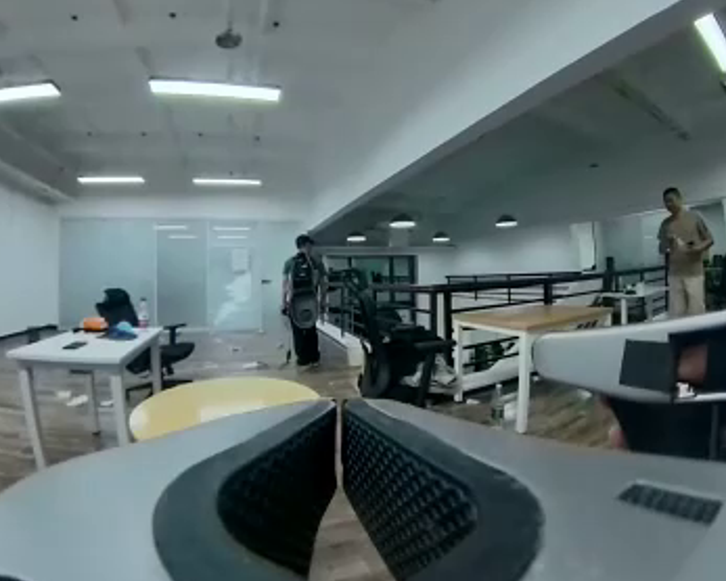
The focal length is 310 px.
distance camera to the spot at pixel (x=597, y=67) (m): 1.26
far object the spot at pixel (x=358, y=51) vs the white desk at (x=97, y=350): spot at pixel (x=358, y=51)
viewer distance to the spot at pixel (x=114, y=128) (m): 4.07
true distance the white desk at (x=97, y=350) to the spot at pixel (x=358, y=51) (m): 3.73
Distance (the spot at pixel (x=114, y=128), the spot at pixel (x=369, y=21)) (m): 4.66
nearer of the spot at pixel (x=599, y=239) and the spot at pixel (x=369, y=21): spot at pixel (x=369, y=21)
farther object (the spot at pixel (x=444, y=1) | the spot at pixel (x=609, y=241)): spot at pixel (x=609, y=241)
